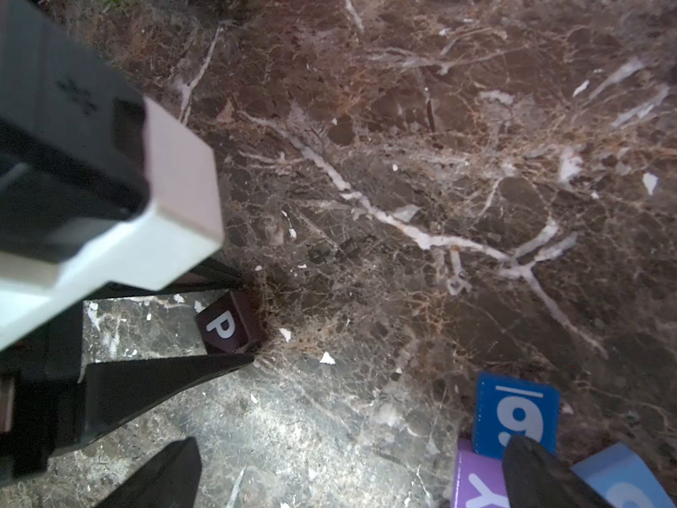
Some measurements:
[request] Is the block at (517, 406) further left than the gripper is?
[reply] No
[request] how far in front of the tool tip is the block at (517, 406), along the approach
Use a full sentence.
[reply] The approach-axis offset between the TCP and the block at (517, 406) is 1.3 inches.
